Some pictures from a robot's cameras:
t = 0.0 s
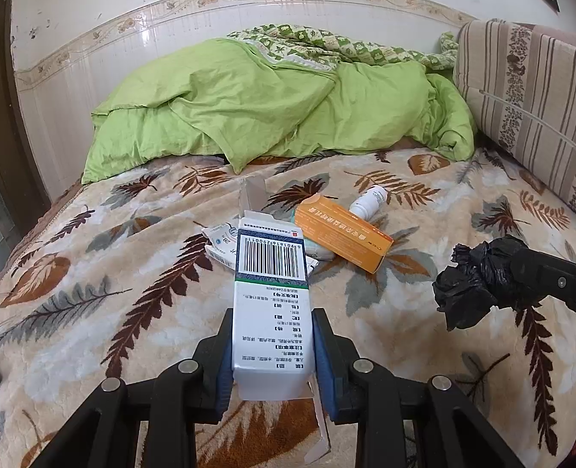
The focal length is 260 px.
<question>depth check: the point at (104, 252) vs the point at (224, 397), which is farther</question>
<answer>The point at (104, 252)</answer>
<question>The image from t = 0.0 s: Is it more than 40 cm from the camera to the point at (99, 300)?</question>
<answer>Nope</answer>
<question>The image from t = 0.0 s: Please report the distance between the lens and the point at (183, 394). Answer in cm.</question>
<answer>Roughly 6.0 cm</answer>
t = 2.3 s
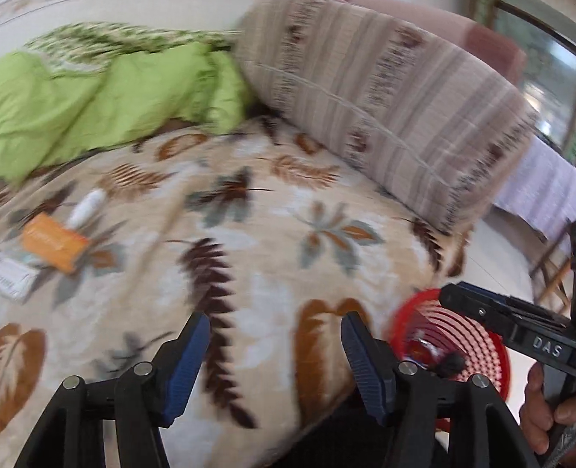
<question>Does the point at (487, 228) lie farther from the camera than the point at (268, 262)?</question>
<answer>Yep</answer>
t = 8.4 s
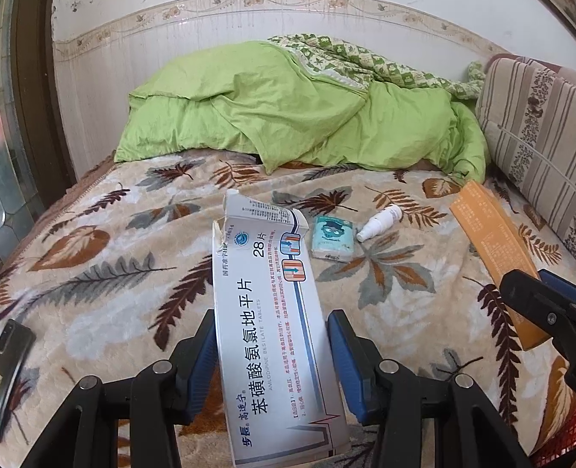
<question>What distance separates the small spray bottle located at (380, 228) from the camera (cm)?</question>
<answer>Roughly 37.3 cm</answer>
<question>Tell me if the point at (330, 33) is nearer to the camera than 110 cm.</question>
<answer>Yep</answer>
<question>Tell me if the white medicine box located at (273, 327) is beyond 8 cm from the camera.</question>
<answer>Yep</answer>
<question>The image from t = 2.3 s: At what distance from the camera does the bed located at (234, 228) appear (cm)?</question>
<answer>Roughly 35.7 cm</answer>
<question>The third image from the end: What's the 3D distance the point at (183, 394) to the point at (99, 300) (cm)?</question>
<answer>Roughly 24.6 cm</answer>
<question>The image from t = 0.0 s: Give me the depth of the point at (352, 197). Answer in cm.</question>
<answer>Roughly 39.2 cm</answer>
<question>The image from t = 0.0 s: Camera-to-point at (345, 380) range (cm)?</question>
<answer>Roughly 7.2 cm</answer>
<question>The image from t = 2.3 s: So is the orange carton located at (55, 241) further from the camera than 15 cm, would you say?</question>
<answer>Yep</answer>
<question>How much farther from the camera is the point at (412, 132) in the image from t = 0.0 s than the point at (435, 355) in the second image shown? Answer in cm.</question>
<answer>29.4 cm</answer>
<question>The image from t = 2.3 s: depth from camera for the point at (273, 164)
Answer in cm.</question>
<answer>Roughly 53.3 cm</answer>
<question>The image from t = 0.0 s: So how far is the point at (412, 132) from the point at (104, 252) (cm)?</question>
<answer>Roughly 73.9 cm</answer>
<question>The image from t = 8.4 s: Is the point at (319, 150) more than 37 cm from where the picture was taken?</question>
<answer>Yep</answer>
